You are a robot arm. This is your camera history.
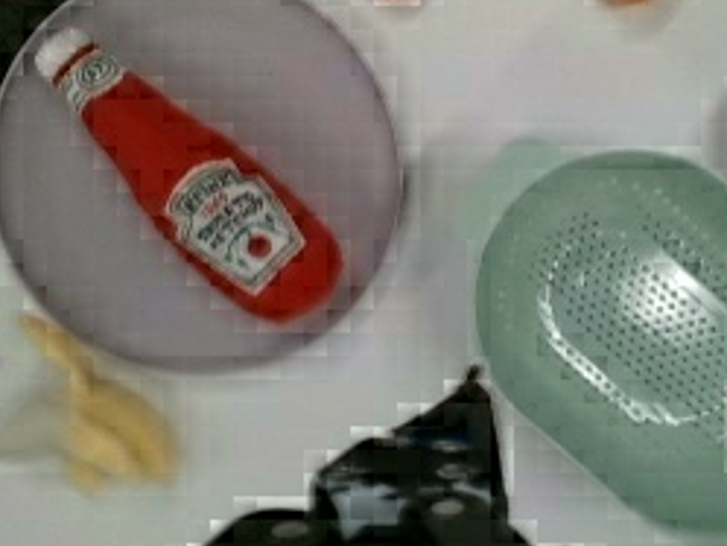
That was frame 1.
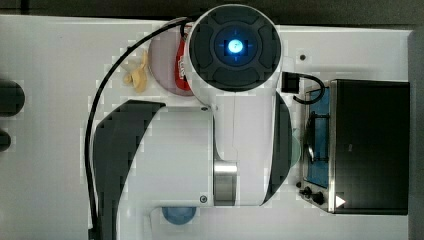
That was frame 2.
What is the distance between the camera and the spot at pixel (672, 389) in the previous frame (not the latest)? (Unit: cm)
53.6 centimeters
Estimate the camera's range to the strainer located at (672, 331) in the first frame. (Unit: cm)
53.5 centimeters
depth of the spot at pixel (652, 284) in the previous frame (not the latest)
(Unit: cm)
53.6 centimeters
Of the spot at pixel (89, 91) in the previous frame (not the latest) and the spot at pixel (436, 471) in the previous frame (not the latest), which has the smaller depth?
The spot at pixel (436, 471) in the previous frame (not the latest)
